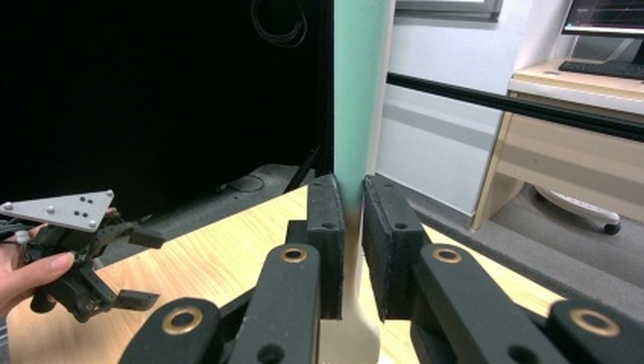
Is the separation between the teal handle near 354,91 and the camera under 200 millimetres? Yep
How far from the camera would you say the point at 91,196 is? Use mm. 338 millimetres
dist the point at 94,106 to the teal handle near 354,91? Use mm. 1351 millimetres
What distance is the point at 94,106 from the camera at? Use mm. 1147 millimetres
